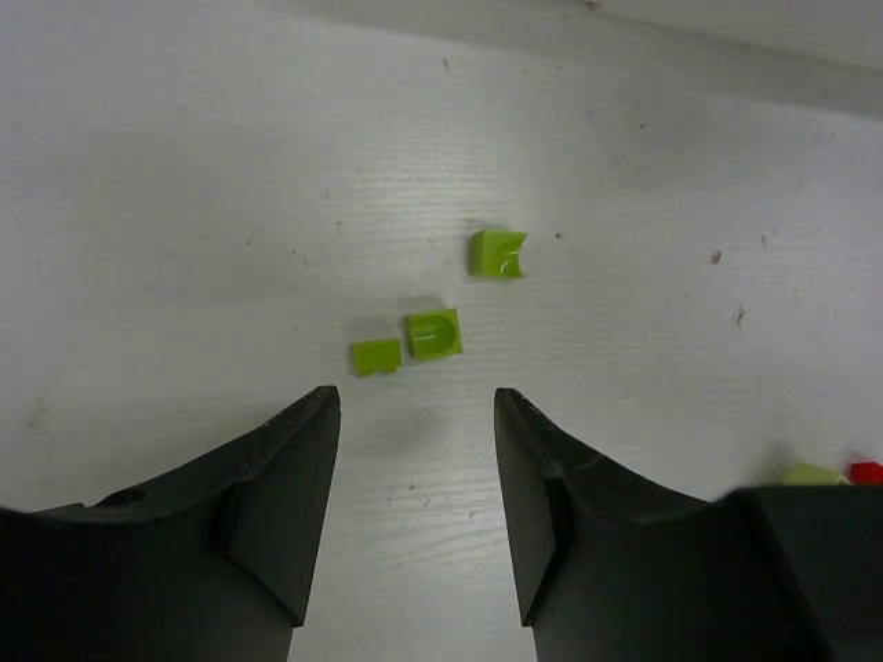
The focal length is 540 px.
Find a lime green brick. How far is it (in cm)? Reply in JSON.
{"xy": [375, 357], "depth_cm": 18.4}
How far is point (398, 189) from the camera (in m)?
0.19
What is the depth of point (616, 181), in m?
0.21
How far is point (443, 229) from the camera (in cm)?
19.4
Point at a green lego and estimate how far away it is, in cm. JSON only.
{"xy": [494, 248], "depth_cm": 18.7}
